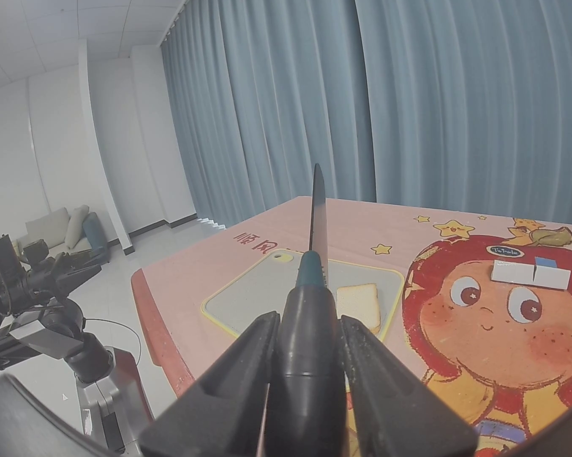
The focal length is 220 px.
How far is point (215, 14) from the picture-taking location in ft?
4.618

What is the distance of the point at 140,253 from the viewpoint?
2641 millimetres

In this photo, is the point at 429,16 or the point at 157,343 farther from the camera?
the point at 429,16

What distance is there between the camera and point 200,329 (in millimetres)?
288

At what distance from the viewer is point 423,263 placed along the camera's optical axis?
31.0cm

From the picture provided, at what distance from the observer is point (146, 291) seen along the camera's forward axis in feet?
1.302

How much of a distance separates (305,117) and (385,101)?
0.527m

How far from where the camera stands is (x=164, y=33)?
7.131 feet

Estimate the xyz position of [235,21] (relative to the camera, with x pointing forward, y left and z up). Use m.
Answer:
(1.280, 0.452, 1.609)

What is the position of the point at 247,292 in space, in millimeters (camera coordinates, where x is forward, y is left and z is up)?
(347, 61, -102)

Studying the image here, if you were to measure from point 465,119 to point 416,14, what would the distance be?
0.515 meters

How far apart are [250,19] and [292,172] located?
1.200 m

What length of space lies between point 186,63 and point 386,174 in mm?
2582

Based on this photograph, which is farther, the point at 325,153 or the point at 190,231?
the point at 190,231

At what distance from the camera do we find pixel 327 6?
0.779 m

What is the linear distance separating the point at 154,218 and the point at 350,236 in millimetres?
3679

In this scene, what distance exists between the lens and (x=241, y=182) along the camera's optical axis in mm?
2039

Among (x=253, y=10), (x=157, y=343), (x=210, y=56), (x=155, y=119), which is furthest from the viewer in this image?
(x=155, y=119)

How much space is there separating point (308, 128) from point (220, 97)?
1102 millimetres

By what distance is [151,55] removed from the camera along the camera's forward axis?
2.430 metres

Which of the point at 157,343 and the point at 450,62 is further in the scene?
the point at 450,62

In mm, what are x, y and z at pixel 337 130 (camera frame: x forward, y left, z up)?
(1091, -274, 531)

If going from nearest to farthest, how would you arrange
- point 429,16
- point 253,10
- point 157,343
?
point 157,343
point 429,16
point 253,10
